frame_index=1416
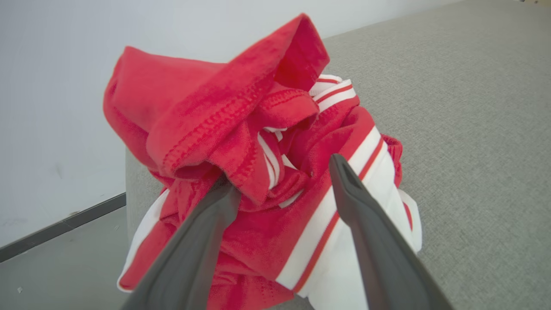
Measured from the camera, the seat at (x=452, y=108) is 0.233 m away.
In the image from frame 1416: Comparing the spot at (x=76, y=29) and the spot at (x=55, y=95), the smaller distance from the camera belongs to the spot at (x=76, y=29).
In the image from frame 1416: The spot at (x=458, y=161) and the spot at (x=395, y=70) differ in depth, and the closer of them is the spot at (x=458, y=161).
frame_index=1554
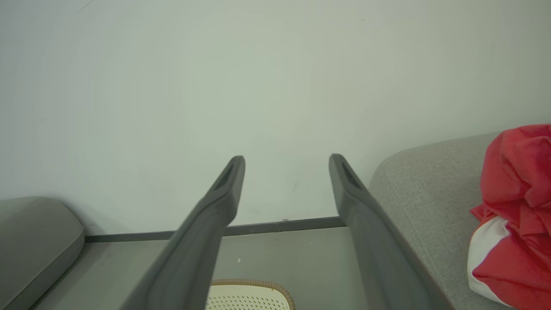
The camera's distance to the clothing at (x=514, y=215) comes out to 0.188 m.
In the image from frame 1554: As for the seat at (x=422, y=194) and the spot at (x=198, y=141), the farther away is the spot at (x=198, y=141).
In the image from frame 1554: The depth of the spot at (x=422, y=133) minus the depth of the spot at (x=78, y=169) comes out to -0.277 m.
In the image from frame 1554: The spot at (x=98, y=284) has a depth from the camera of 0.778 m.
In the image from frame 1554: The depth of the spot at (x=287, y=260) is 0.674 m.
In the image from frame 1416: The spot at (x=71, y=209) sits 0.572 m from the camera.
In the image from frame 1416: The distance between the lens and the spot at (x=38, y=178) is 0.480 m.
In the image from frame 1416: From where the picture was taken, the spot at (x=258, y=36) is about 0.463 m away.
